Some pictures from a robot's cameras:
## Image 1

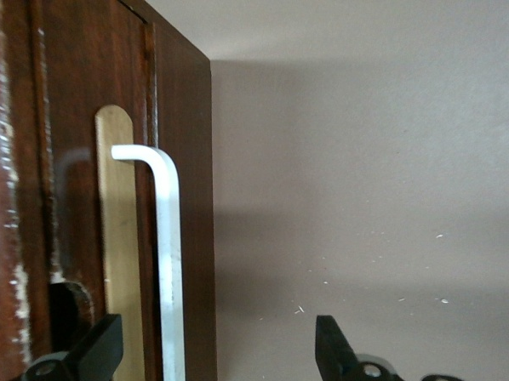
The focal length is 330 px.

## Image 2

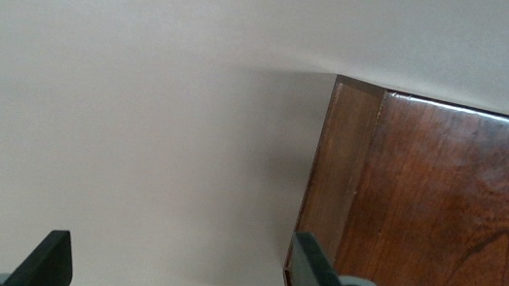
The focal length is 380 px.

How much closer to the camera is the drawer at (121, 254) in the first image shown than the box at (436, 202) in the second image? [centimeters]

21.3 cm

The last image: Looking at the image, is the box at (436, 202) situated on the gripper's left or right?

right

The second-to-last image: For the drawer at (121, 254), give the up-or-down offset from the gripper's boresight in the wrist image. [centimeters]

up 3.6 cm

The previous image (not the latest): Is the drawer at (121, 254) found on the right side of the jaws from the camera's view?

no

